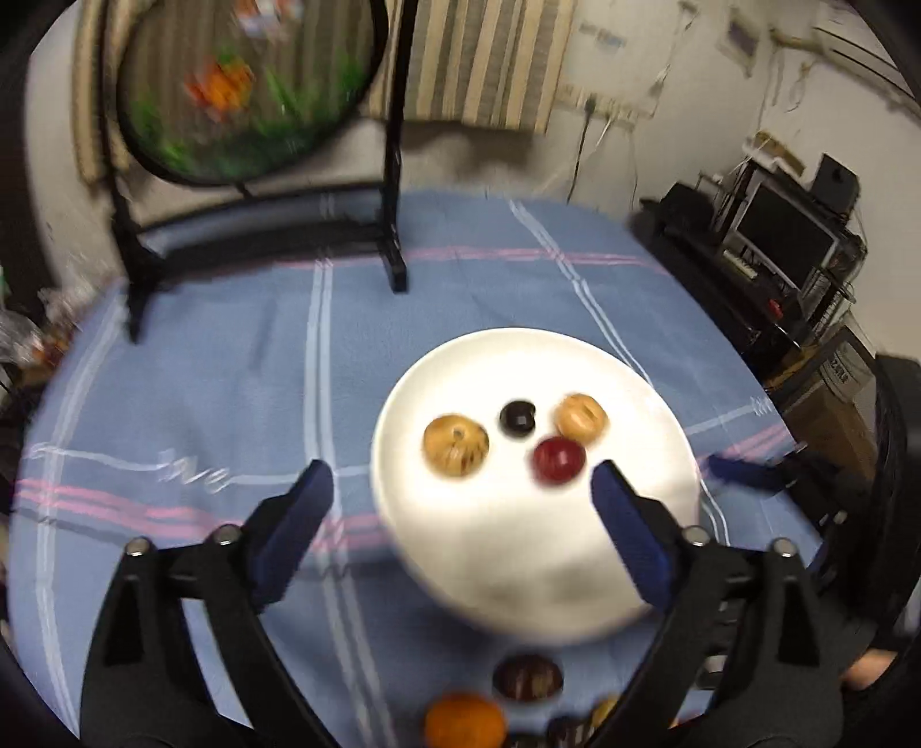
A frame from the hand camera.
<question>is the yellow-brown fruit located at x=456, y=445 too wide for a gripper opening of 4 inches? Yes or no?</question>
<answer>No.</answer>
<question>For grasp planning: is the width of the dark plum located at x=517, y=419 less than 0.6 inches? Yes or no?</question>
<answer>No.</answer>
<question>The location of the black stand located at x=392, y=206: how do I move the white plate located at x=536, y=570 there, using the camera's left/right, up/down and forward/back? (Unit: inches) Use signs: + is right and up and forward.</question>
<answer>-5.1, 12.7, 6.8</answer>
